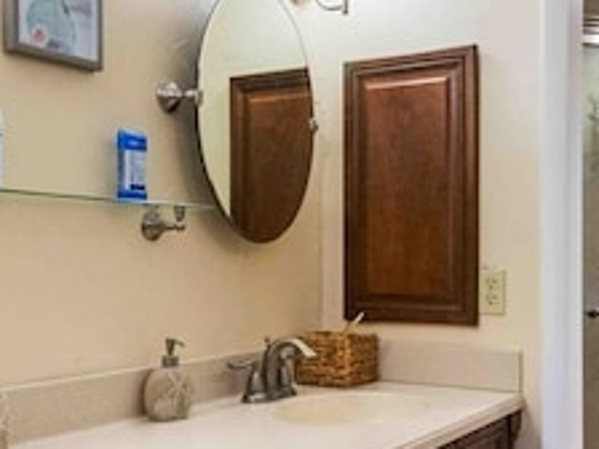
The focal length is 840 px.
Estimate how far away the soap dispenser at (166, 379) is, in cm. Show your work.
Endpoints: (167, 336), (167, 422)
Real size ≈ 17.5 cm
Size in pixels = 422 − 336 = 86 px
Distance from the camera = focal length × real size / size in pixels = 840 × 17.5 / 86 = 170.9 cm
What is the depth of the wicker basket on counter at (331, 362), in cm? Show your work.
Endpoints: (294, 360), (379, 359)
Real size ≈ 21.6 cm
Size in pixels = √((379 − 294)² + (360 − 359)²) = 85 px
Distance from the camera = focal length × real size / size in pixels = 840 × 21.6 / 85 = 213.5 cm
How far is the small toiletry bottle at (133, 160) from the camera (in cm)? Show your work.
Endpoints: (131, 129), (131, 201)
Real size ≈ 14.4 cm
Size in pixels = 201 − 129 = 72 px
Distance from the camera = focal length × real size / size in pixels = 840 × 14.4 / 72 = 168.0 cm
